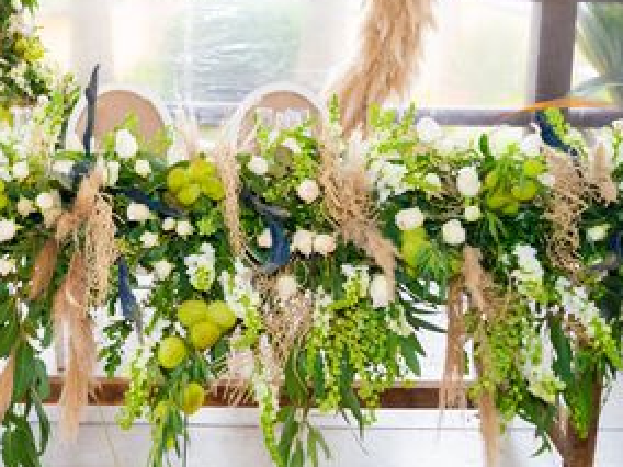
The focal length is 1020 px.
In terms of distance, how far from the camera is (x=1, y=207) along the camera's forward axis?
1.77 metres

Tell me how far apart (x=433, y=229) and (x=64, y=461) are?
1371mm

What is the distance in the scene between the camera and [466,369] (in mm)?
1905

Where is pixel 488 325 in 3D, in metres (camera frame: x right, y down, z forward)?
(0.30, 0.16, 1.85)

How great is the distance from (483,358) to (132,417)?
63 centimetres

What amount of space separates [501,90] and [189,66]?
1750 mm

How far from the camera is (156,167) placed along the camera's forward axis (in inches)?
73.6

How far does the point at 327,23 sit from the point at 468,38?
30.7 inches

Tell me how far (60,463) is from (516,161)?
152 centimetres

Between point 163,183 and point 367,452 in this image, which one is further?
point 367,452

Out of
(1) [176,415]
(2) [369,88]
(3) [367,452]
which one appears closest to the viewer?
(1) [176,415]

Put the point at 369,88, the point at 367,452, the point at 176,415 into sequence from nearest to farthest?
the point at 176,415
the point at 367,452
the point at 369,88

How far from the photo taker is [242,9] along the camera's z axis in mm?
5672

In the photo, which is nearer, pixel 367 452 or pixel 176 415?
pixel 176 415

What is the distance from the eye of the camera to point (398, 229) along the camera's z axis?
1.84 m

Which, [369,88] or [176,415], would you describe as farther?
[369,88]

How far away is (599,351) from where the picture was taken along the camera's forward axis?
1922mm

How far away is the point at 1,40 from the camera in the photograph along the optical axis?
12.8 ft

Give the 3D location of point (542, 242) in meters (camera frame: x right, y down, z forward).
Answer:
(0.41, 0.01, 1.88)

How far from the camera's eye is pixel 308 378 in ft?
5.99

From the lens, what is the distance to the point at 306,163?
6.15 ft

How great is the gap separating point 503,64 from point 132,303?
4.45 m

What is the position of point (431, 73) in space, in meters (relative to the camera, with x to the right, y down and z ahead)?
(0.66, -0.90, 5.82)
